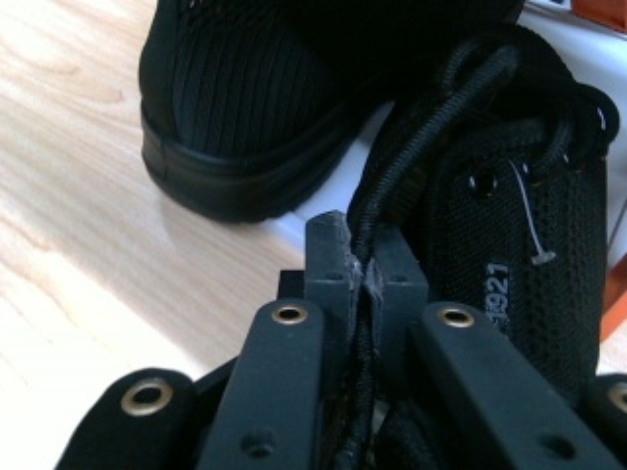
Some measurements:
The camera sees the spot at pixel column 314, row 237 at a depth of 9.8 cm.
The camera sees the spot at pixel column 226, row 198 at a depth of 18.0 cm.
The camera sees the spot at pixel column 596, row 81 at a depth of 26.2 cm.
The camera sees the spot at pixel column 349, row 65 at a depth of 18.1 cm.
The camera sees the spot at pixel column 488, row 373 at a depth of 6.0 cm.
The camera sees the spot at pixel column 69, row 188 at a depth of 22.3 cm.
